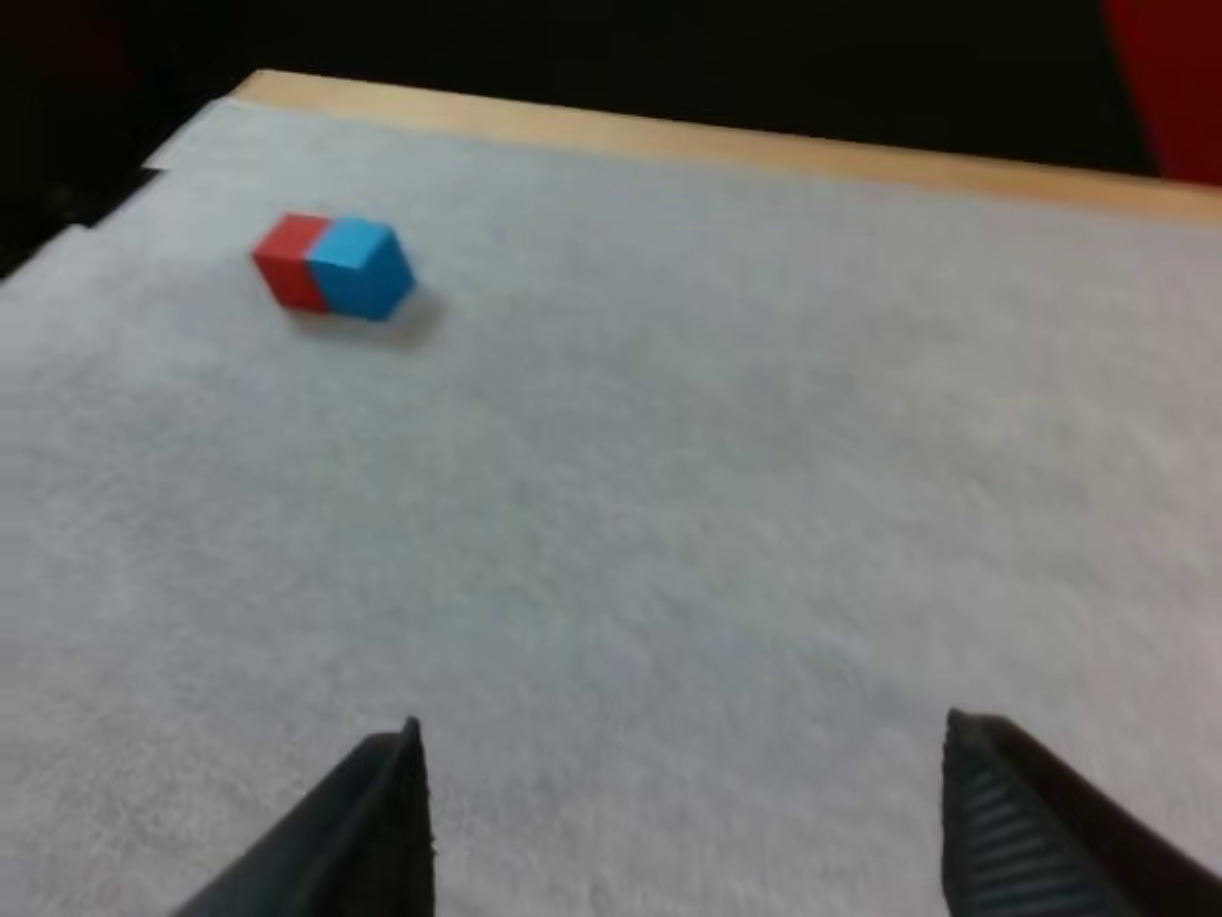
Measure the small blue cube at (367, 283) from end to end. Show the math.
Physical size ≈ 6.2 cm
Endpoints: (336, 221), (385, 318)
Apparent size = √((385 - 336)² + (318 - 221)²) = 109 px
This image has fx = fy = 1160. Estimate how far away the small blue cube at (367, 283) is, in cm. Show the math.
Depth = focal length · physical size / apparent size = 1160 · 6.2 / 109 = 66.0 cm
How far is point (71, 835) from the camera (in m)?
0.490
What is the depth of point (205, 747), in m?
0.507
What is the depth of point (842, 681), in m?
0.472
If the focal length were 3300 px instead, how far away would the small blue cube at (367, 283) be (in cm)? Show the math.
Depth = focal length · physical size / apparent size = 3300 · 6.2 / 109 = 187.7 cm
